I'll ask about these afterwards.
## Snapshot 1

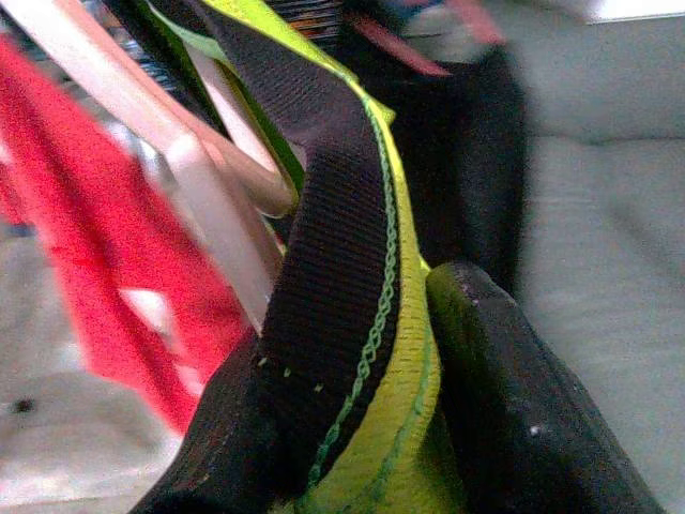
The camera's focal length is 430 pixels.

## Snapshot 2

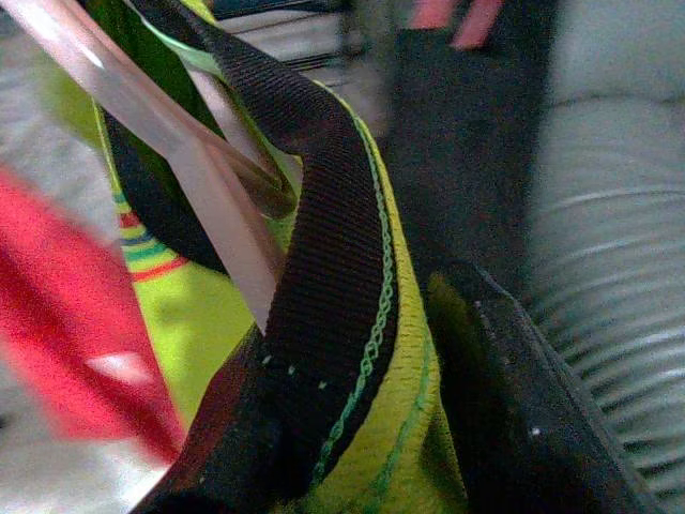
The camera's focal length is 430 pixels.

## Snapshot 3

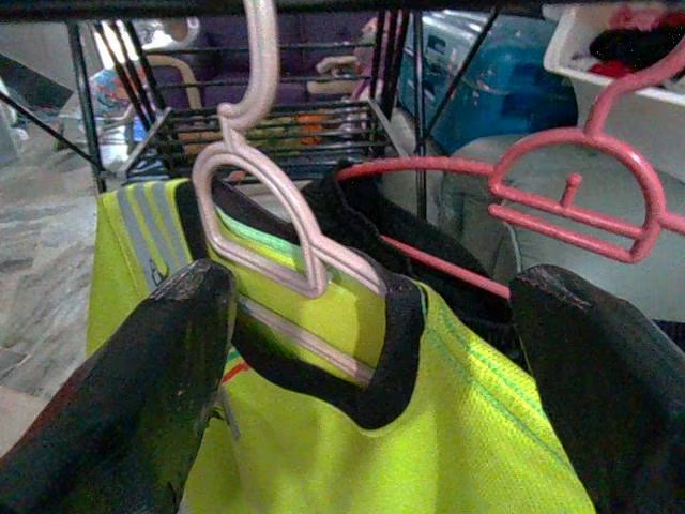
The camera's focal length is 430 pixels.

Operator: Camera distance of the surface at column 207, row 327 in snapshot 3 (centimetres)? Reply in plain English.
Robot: Its depth is about 8.0 cm.
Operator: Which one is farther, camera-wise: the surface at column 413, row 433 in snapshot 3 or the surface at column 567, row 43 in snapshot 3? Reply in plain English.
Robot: Farther: the surface at column 567, row 43 in snapshot 3
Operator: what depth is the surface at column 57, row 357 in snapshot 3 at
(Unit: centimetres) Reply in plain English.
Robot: Its depth is about 103.1 cm.
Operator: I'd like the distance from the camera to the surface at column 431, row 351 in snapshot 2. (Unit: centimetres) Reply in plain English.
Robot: About 6.3 cm from the camera.
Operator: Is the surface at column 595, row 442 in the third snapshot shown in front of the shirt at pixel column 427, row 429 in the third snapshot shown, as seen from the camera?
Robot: yes
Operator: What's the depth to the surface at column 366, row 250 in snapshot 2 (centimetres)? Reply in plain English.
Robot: Looks like 6.3 cm.
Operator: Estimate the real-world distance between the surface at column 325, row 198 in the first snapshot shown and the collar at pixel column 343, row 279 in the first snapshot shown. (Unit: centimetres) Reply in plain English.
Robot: Close to 1.2 cm.
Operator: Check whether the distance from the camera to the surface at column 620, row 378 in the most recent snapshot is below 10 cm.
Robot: yes
